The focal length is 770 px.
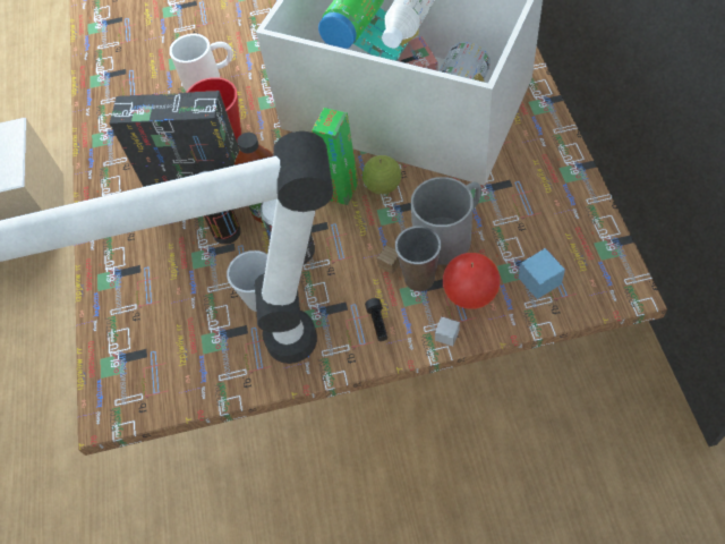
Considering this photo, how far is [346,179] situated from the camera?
122.7 cm

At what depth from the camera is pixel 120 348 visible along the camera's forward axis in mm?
1170

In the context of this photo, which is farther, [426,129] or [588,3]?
[588,3]

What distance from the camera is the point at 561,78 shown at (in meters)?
2.221

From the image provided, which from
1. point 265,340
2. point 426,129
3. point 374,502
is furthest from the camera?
point 374,502

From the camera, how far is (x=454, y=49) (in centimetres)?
129.6

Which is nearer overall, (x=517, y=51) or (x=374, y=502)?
(x=517, y=51)

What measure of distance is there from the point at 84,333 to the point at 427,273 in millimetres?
537

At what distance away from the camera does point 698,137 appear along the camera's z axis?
153.2 centimetres

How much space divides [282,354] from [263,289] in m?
0.131

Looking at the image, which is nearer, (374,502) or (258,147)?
(258,147)

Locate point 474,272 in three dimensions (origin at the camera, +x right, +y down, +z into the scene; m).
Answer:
(0.159, 0.001, 1.096)

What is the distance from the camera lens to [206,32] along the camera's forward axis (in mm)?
1527

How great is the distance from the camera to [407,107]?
1.188 meters

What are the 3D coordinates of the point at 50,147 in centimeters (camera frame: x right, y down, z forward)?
(-101.6, -40.4, 250.7)

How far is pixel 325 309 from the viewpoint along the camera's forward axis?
1.173m

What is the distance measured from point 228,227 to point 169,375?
0.249 metres

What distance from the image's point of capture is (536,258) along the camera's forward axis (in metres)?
1.134

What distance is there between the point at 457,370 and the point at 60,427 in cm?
103.2

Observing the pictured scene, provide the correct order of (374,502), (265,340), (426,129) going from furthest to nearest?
(374,502) > (426,129) > (265,340)

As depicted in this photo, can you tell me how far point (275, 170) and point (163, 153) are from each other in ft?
1.476

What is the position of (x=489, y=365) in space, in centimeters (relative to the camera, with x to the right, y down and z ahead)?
(32.6, 23.9, 197.1)

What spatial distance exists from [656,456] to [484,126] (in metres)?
1.059
